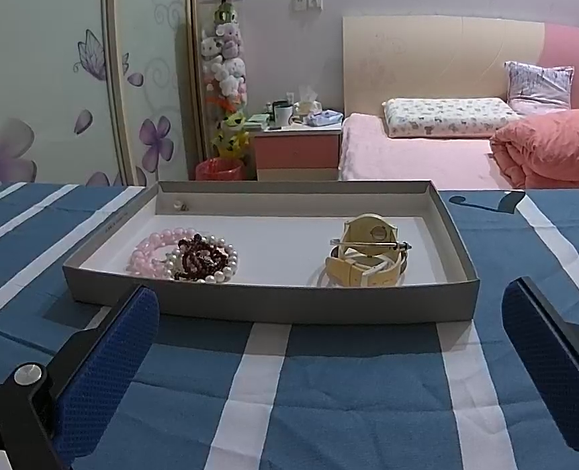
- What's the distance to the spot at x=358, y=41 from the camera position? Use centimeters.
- It's 203.1 centimeters away.
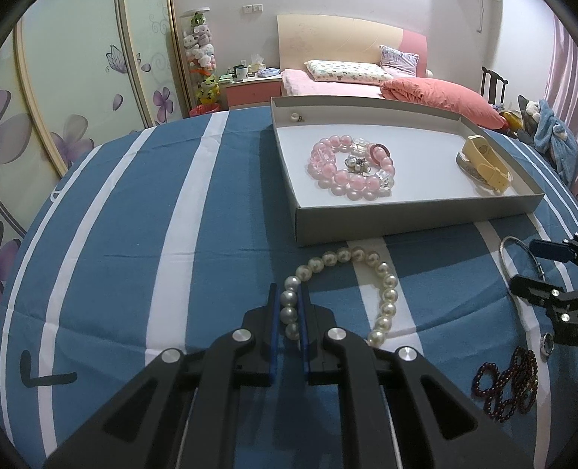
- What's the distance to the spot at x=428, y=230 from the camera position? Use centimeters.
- It's 15.6 centimeters away.
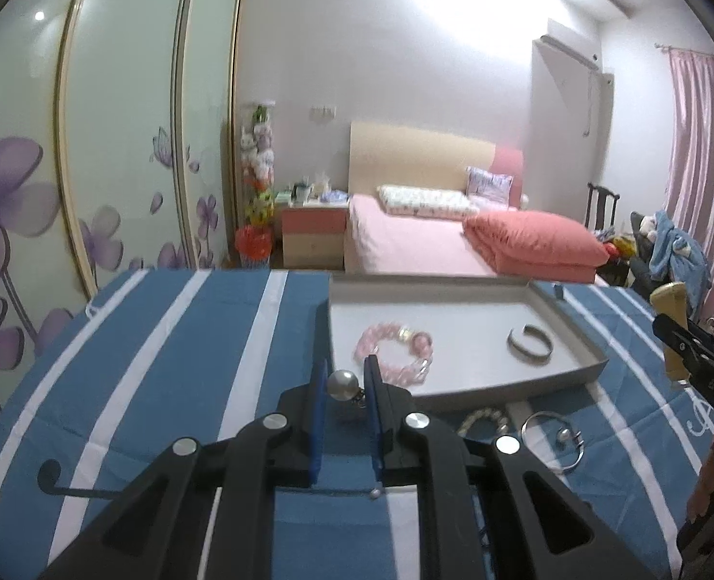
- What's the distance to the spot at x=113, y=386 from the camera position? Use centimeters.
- It's 21.9 centimeters away.
